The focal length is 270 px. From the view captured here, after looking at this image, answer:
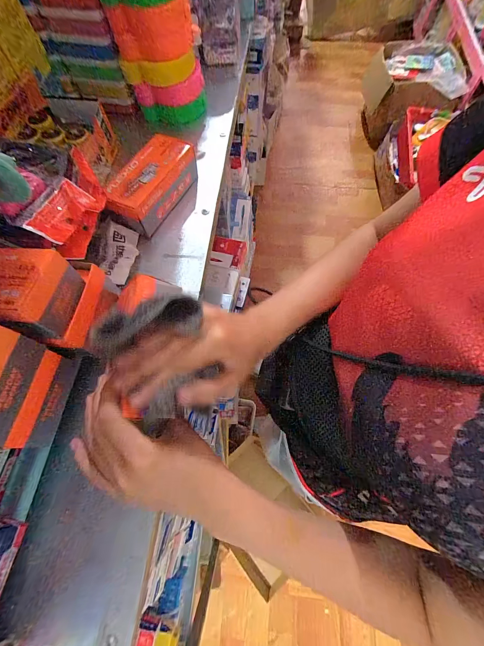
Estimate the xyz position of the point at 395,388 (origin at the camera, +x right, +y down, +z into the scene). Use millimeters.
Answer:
(105, 44, 188)

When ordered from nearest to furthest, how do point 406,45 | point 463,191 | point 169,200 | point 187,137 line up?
point 463,191
point 169,200
point 187,137
point 406,45

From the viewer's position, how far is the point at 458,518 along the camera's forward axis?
5.35 inches

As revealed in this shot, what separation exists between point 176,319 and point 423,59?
2456 millimetres

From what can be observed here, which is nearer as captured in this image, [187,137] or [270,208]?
[187,137]

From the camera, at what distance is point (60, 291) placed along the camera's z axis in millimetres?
235

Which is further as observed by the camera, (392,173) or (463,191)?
(392,173)

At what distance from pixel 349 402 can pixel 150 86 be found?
50.7cm

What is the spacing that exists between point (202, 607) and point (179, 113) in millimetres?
910

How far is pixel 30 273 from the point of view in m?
0.202

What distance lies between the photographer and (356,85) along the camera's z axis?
2.101m

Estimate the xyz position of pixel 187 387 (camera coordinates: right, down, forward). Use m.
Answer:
(-0.042, 0.049, 0.212)

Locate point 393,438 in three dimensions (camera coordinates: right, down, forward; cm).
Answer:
(9.5, 7.2, 17.2)

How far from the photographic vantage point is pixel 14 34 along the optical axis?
0.345 m

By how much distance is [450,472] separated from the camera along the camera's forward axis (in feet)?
0.468

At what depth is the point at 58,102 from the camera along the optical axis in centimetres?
38.5

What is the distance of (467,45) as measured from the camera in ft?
5.395

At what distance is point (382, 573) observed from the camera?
0.218 meters

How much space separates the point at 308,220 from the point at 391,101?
0.785 meters

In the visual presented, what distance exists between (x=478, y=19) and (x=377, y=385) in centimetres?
251.9

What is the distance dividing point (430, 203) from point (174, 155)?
304 millimetres

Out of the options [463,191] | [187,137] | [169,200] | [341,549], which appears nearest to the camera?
[463,191]

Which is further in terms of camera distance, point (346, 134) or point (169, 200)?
point (346, 134)
